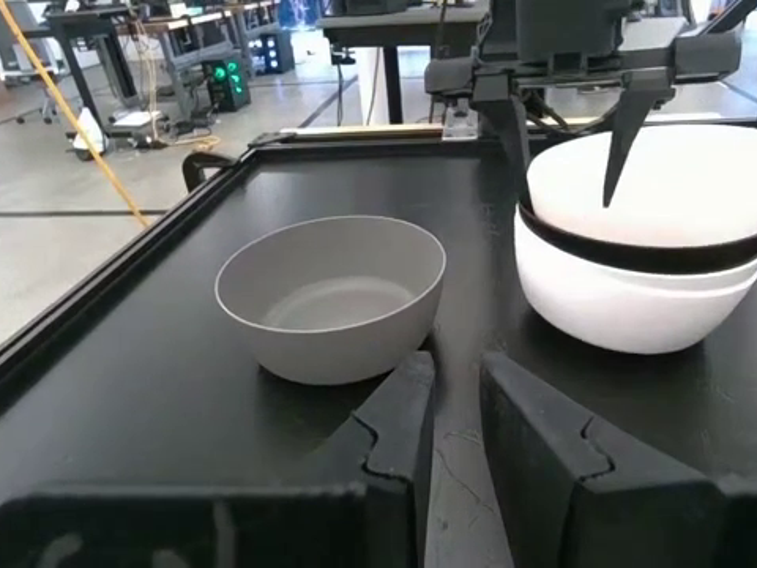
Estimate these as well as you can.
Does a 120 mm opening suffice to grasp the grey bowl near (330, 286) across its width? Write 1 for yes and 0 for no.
0
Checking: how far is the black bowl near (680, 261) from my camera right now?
Approximately 280 mm
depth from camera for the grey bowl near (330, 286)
Approximately 440 mm
